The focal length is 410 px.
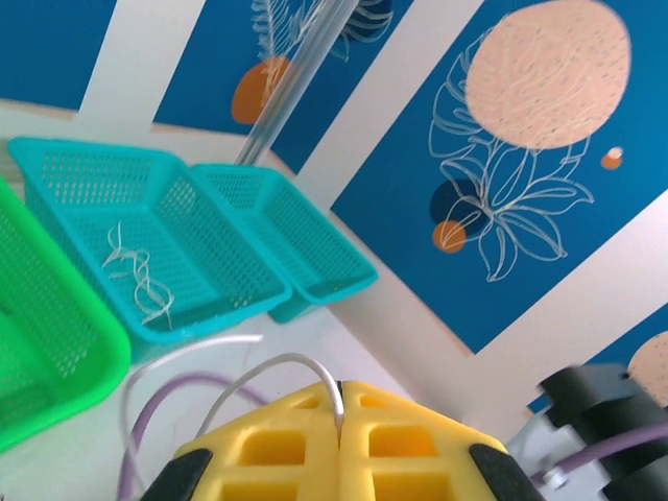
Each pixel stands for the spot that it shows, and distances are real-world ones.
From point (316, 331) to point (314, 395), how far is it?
68.3 centimetres

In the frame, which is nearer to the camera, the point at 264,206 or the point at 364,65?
the point at 364,65

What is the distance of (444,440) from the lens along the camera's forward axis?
0.065 meters

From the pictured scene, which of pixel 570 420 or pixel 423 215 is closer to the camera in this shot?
pixel 570 420

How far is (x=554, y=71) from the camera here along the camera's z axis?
657 mm

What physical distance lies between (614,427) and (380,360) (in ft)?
2.063

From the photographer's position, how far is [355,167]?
84.9 centimetres

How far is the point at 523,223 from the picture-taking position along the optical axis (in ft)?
2.322

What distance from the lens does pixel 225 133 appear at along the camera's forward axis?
33.81 inches

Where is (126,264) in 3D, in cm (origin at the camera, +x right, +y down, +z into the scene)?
(-30.5, 2.2, 60.0)

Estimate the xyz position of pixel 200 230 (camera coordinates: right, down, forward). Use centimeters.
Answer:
(-22.3, -3.3, 68.5)

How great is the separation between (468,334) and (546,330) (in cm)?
13.5

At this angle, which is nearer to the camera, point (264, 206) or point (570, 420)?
point (570, 420)

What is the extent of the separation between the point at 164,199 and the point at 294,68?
388 mm

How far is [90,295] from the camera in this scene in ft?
1.356

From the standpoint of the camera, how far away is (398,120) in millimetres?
793

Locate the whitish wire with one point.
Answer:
(290, 358)

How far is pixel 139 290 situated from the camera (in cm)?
58.0
